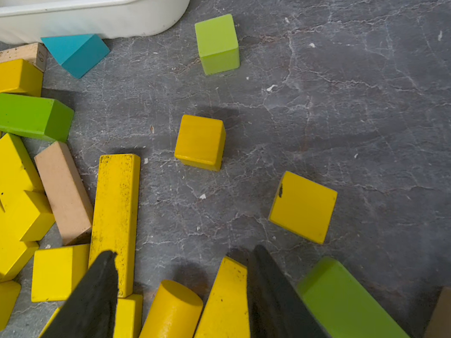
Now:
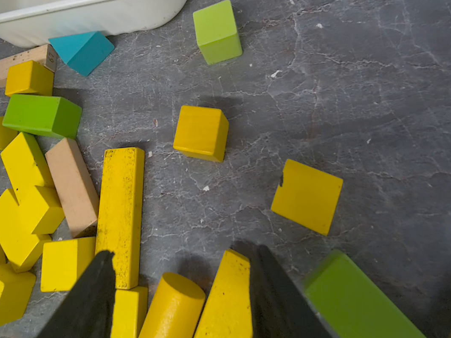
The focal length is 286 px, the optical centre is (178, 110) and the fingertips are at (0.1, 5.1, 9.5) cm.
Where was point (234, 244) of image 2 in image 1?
[230, 252]
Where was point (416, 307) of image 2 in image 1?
[397, 308]
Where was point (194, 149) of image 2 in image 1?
[195, 159]
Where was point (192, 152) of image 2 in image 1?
[192, 161]
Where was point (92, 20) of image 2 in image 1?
[91, 23]
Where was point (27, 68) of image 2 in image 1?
[17, 66]
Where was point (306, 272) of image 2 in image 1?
[299, 278]
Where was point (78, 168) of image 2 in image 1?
[71, 173]
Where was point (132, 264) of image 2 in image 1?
[128, 271]
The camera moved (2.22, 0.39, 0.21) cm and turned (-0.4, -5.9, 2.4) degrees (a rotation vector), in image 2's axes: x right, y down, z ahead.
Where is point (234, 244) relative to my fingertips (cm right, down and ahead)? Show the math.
In image 1: (230, 252)
Lens distortion: small
Without the rotation = (230, 252) rotated by (0.4, 5.9, -2.4) degrees = (267, 250)
Parallax in x = 267 - 234 = 33 px
Pixels from centre = 267 - 178 = 89 px
Depth = (focal length * move right - pixels from centre * move ahead) / parallax = (286 * 2.22 - 89 * 0.21) / 33 = (634.92 - 18.69) / 33 = 616.23 / 33 = 18.7 cm
Right of the camera ~ 3.7 cm
Down from the camera ~ 8.2 cm
From the fingertips = (right, down, depth) - fingertips = (3.7, 8.2, 18.7) - (0.1, 5.1, 9.5) = (3.6, 3.1, 9.2) cm
Would the fingertips close on that exact spot? no
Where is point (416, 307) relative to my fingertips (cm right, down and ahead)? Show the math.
In image 1: (397, 308)
Lens distortion: small
Without the rotation = (397, 308) rotated by (0.4, 5.9, -2.4) degrees = (456, 312)
Parallax in x = 456 - 416 = 40 px
Pixels from centre = 456 - 178 = 278 px
Depth = (focal length * move right - pixels from centre * move ahead) / parallax = (286 * 2.22 - 278 * 0.21) / 40 = (634.92 - 58.38) / 40 = 576.54 / 40 = 14.4 cm
Right of the camera ~ 12.1 cm
Down from the camera ~ 9.3 cm
From the fingertips = (right, down, depth) - fingertips = (12.1, 9.3, 14.4) - (0.1, 5.1, 9.5) = (12.0, 4.2, 4.9) cm
Would the fingertips close on that exact spot? no
